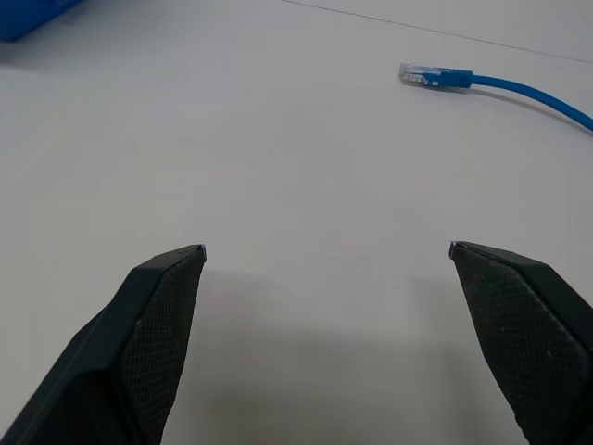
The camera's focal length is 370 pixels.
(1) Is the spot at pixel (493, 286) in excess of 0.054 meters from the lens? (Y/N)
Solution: Y
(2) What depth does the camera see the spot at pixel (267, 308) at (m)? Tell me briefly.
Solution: 0.11 meters, roughly.
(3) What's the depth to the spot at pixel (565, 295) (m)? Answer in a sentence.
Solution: Its depth is about 0.07 meters.
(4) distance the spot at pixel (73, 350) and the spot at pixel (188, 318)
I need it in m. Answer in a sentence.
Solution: It comes to 0.03 meters.
